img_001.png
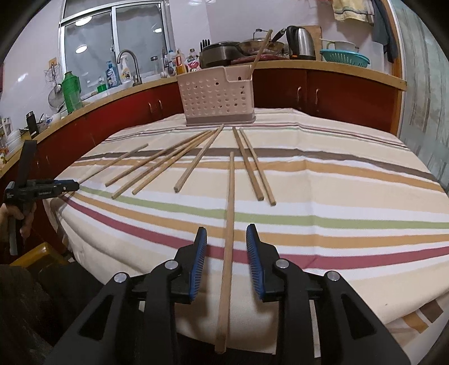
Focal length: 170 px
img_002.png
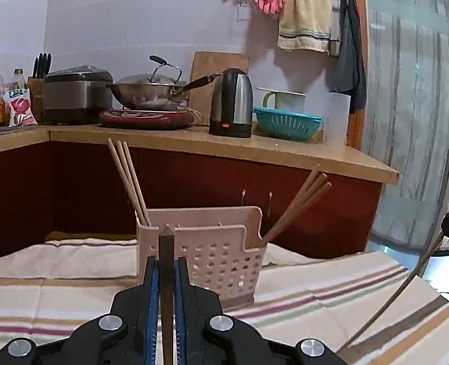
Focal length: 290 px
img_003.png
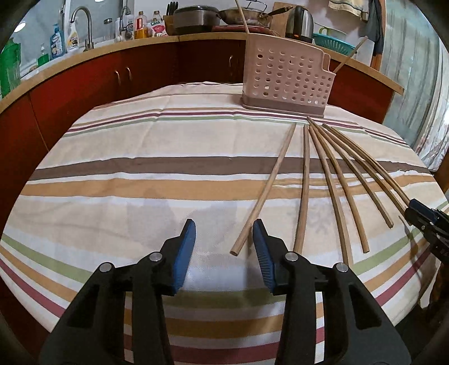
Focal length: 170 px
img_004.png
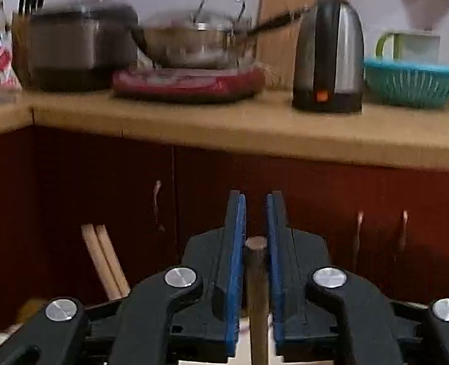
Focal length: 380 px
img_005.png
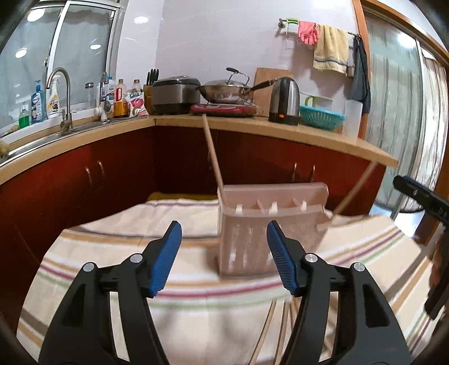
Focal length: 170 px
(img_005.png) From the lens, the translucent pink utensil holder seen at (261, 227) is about twenty centimetres away.
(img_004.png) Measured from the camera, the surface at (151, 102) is seventy-eight centimetres away.
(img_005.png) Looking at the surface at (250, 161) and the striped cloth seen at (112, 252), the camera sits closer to the striped cloth seen at (112, 252).
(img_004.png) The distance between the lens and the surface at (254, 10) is one hundred six centimetres.
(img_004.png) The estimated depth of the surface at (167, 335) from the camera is seven centimetres.
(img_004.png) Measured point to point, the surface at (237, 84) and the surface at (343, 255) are forty-two centimetres apart.
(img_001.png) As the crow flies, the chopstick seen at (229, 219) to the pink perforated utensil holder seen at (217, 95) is thirty-two centimetres.
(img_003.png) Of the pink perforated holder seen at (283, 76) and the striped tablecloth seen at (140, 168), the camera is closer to the striped tablecloth.
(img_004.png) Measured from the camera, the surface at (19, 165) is seventy-four centimetres away.
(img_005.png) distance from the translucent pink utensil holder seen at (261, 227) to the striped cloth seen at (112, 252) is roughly twenty-nine centimetres
